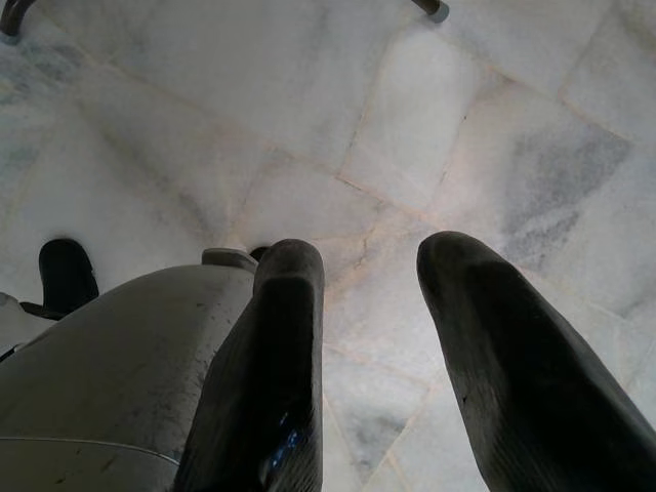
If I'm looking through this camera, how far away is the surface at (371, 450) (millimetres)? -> The distance between the lens and the surface at (371, 450) is 654 millimetres.
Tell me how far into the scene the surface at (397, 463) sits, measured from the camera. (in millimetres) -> As far as I can tell, the surface at (397, 463) is 657 millimetres from the camera.
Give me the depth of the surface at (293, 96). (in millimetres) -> The camera sees the surface at (293, 96) at a depth of 623 millimetres.
